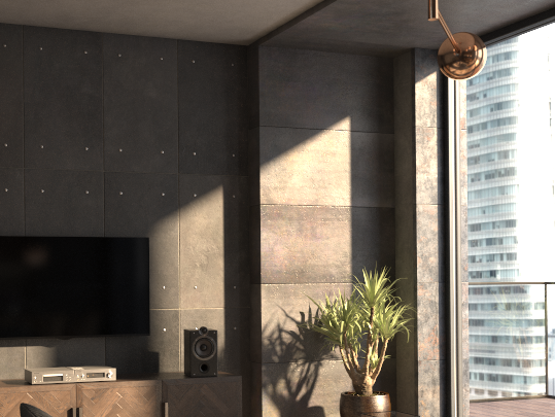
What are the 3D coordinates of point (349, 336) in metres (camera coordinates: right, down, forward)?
(0.53, 0.95, 6.76)

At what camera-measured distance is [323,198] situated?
717cm

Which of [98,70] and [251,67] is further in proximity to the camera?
[251,67]

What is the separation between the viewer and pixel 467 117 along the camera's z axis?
7125 mm

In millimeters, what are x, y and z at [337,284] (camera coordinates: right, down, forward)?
(463, 598, 7171)

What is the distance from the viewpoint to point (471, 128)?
7085mm

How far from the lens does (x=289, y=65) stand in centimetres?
713

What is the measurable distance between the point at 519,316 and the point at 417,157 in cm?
146

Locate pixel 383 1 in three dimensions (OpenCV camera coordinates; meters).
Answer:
(0.67, -1.32, 6.06)

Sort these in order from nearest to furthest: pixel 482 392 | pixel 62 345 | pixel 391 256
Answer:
pixel 62 345, pixel 482 392, pixel 391 256

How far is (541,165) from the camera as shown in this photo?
21.0 ft

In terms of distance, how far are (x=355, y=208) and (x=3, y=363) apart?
297 cm

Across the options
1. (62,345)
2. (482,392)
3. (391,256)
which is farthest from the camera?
(391,256)

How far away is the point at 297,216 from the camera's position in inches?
278

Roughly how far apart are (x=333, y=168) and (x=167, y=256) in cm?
149

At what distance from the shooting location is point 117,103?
6.69 metres

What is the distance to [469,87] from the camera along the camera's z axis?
23.4ft

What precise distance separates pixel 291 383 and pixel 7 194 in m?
2.56

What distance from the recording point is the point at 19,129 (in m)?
6.34

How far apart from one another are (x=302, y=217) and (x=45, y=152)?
2.01 metres

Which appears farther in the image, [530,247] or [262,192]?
[262,192]

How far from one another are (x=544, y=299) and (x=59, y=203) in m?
3.42

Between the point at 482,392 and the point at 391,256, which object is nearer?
the point at 482,392
